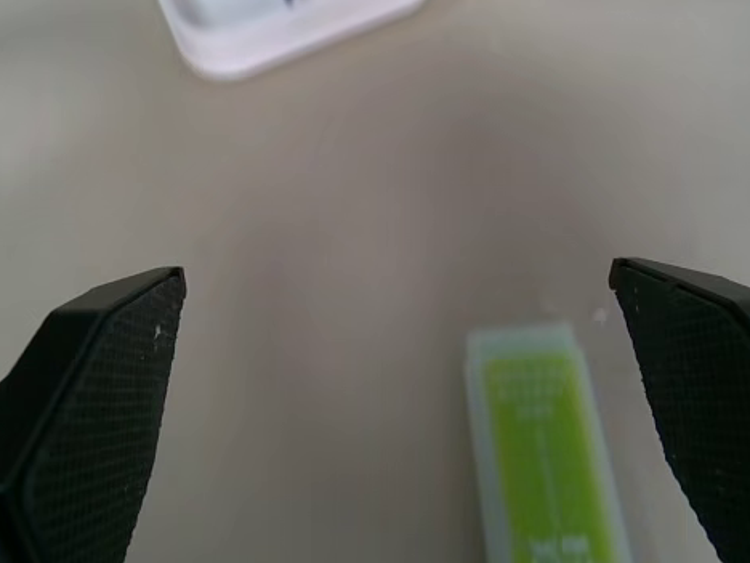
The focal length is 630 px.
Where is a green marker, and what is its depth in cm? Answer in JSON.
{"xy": [552, 472], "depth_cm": 12.6}
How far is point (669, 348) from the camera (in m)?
0.085
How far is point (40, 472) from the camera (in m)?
0.057
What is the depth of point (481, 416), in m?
0.136
